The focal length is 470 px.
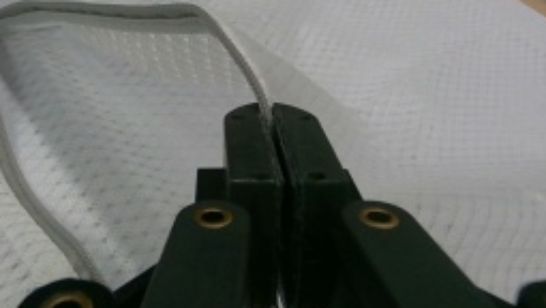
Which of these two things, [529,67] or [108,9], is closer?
[108,9]

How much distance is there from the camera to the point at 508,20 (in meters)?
0.338

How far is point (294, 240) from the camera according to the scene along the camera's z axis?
0.270 ft

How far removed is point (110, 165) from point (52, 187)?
2.2 centimetres

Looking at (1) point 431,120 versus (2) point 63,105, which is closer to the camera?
(2) point 63,105

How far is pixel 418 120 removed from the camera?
0.788 feet

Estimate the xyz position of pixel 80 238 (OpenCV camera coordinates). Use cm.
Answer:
(-6.5, 2.9, 15.5)

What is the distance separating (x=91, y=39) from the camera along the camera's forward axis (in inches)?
8.26

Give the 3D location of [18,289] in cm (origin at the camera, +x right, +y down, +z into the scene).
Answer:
(-7.6, 4.1, 13.5)

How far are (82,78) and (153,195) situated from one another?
68 mm

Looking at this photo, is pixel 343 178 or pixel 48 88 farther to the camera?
pixel 48 88

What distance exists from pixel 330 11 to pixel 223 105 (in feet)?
0.375

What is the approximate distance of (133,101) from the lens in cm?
19.7

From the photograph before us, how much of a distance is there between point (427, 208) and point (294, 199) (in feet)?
0.455

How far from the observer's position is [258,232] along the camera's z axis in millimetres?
82

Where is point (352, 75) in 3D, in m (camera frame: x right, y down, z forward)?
(0.041, -0.042, 0.249)

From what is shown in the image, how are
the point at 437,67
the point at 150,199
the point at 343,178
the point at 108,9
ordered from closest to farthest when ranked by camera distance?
the point at 343,178 < the point at 150,199 < the point at 108,9 < the point at 437,67

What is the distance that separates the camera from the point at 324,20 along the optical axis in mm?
275

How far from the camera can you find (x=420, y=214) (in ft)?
0.663

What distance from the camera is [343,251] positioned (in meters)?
0.072

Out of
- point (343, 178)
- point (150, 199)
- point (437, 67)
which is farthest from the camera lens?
point (437, 67)

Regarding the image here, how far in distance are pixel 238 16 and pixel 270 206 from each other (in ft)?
0.641
